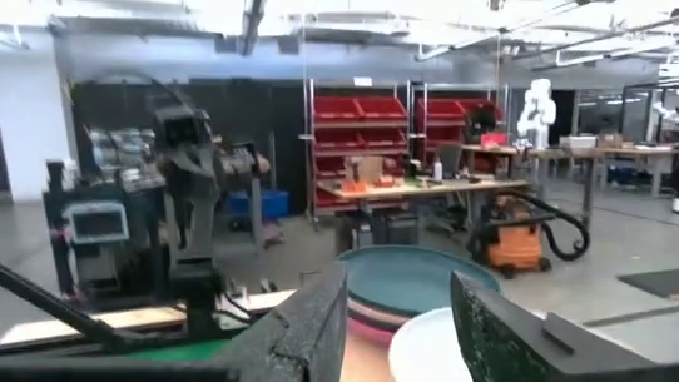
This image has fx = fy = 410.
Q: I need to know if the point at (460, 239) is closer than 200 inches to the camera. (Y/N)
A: Y
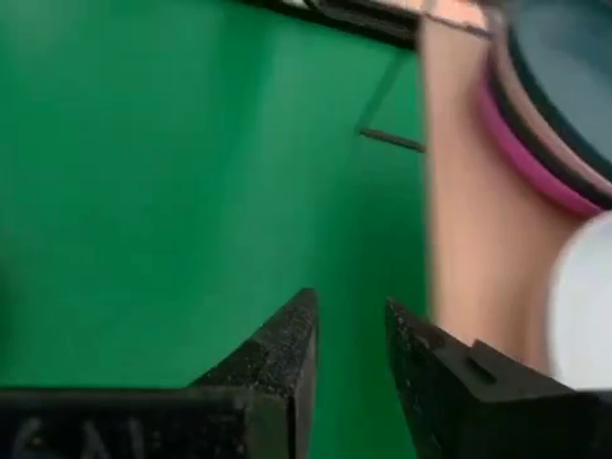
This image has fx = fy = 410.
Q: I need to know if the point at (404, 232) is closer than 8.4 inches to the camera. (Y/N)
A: N
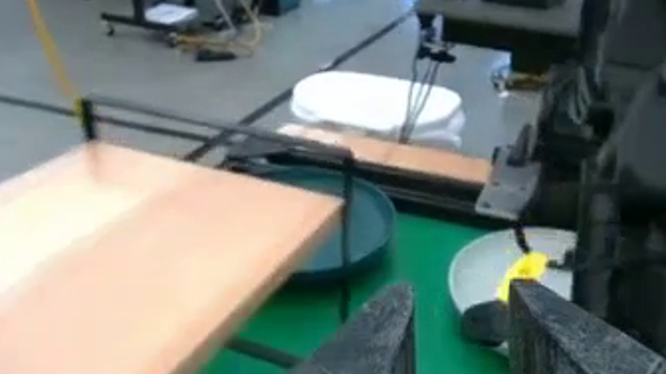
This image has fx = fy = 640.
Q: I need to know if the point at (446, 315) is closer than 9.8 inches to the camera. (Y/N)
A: N
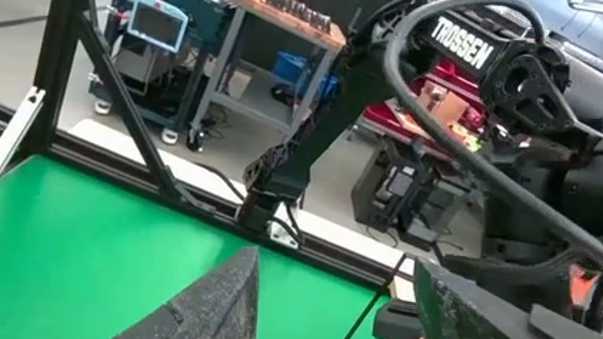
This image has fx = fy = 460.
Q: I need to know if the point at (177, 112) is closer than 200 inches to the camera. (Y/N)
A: Y
